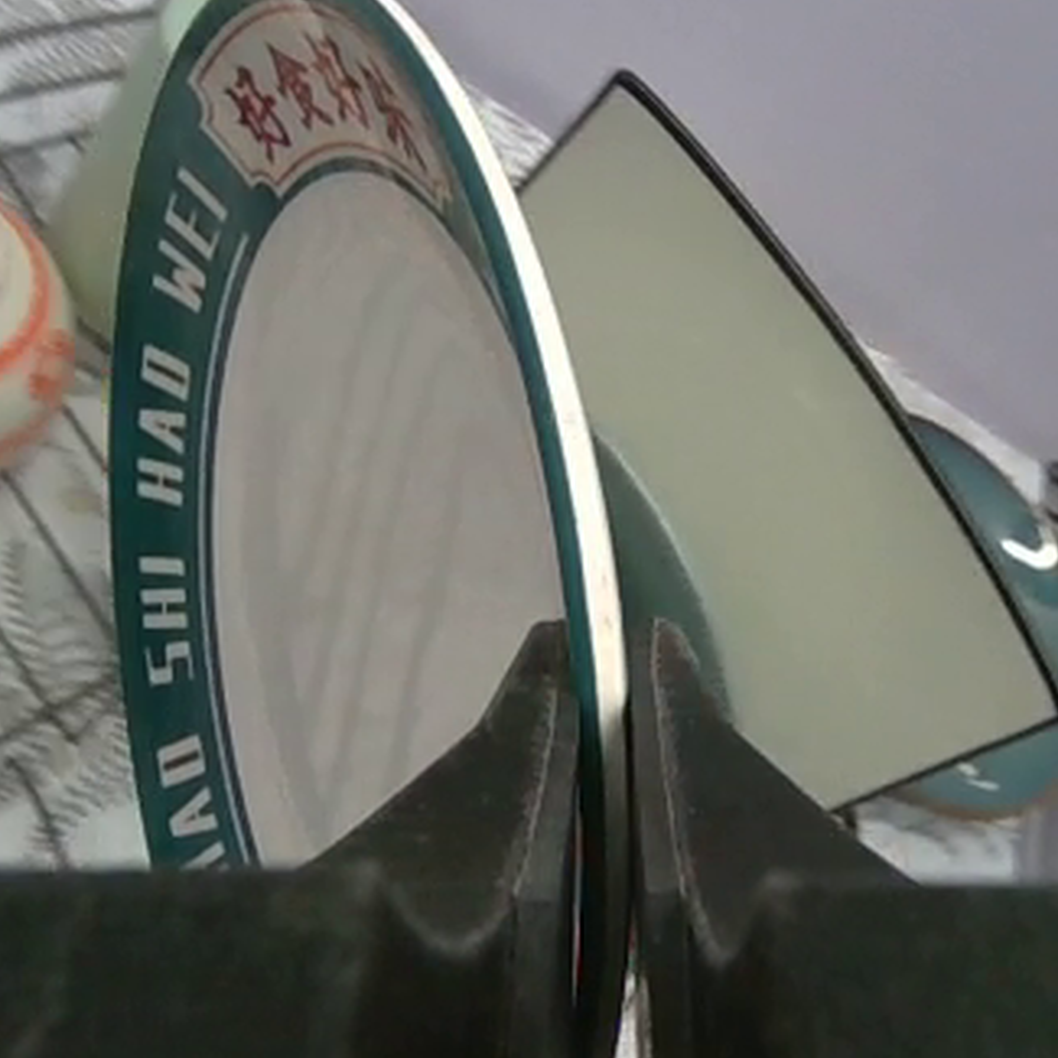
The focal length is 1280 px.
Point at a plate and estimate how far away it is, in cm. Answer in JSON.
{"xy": [877, 659], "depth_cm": 36.5}
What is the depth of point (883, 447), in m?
0.35
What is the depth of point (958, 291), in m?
0.71
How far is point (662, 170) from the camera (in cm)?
35.4
